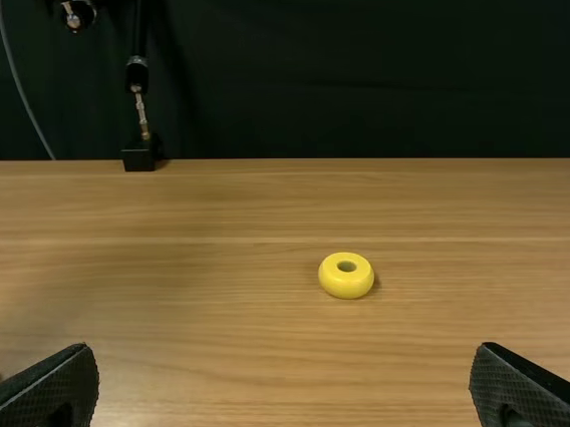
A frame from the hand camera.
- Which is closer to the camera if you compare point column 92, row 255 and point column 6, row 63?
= point column 92, row 255
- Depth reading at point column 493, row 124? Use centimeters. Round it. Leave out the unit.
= 67
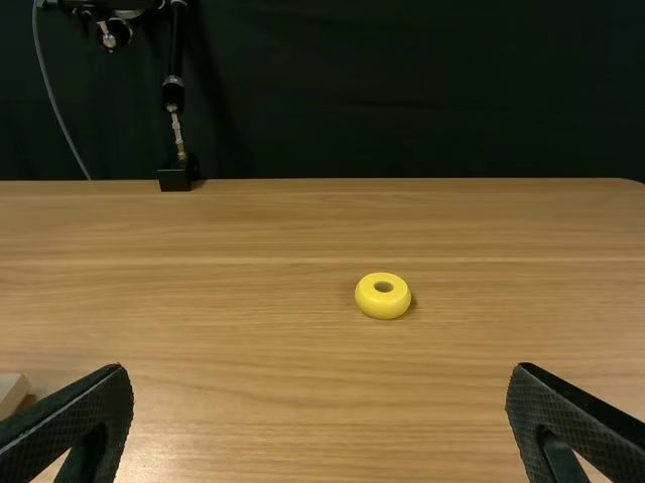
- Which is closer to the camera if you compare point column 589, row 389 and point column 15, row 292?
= point column 589, row 389
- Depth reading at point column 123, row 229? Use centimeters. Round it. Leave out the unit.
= 49
